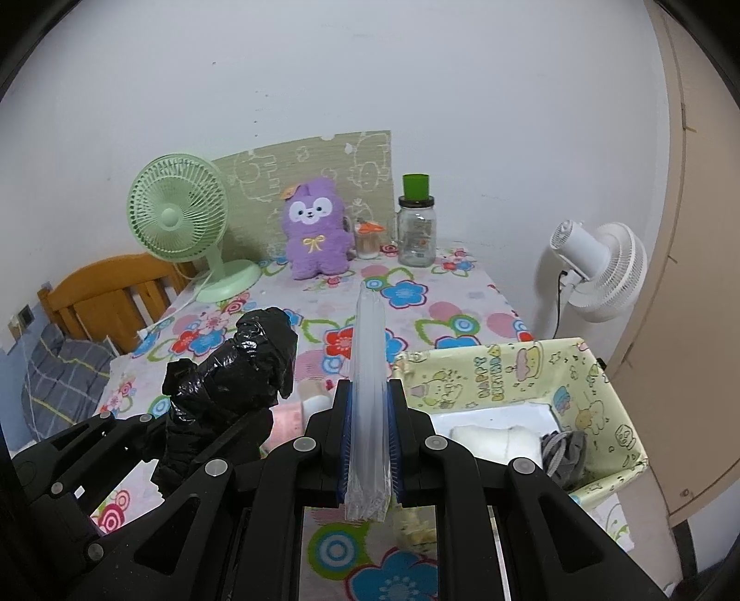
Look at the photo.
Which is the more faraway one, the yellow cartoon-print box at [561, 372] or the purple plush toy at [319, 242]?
purple plush toy

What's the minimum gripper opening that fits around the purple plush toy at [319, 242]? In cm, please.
12.3

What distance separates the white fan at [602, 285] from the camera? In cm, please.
51.8

